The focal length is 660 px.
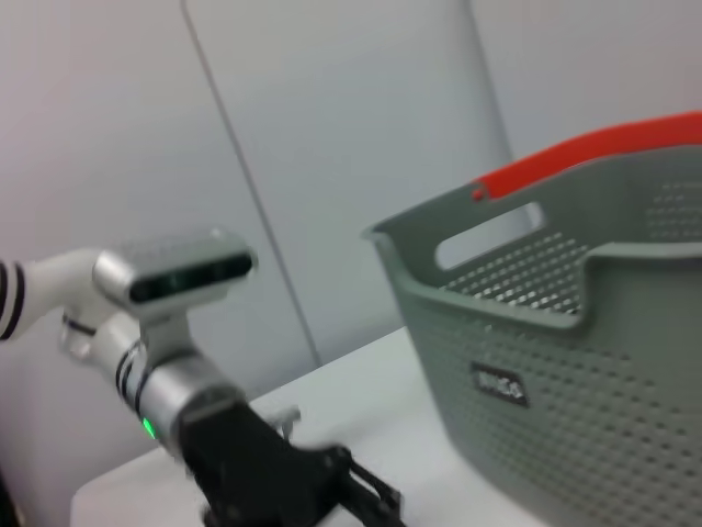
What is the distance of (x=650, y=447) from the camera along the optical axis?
0.300 meters

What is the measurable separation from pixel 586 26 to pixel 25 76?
0.613 metres

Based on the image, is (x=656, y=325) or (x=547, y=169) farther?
(x=547, y=169)

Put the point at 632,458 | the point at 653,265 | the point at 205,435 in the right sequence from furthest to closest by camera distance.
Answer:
the point at 205,435 > the point at 632,458 > the point at 653,265

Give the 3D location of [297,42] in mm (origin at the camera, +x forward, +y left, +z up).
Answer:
(840, 76, 281)

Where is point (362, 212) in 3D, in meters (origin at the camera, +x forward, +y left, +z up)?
(0.903, -0.006, 0.073)

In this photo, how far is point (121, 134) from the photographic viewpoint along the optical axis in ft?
2.580

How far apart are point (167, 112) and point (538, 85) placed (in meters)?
0.450

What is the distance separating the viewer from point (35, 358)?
0.781 m

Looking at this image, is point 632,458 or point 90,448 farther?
point 90,448

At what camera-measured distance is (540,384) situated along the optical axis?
0.360 m

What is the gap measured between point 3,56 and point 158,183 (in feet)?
0.688

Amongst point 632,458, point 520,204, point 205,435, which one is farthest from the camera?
point 520,204

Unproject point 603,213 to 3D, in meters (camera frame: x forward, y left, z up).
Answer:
(0.611, -0.225, 0.048)

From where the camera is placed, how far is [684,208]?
551mm

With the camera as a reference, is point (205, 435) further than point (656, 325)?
Yes

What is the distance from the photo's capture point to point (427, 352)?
1.644 feet

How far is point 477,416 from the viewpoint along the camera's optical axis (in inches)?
17.93

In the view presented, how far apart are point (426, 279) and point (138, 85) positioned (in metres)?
0.441

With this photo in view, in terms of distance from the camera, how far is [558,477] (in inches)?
15.02

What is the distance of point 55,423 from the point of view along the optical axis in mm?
797

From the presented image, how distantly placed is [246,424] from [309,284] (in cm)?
46.6

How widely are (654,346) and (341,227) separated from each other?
644 millimetres
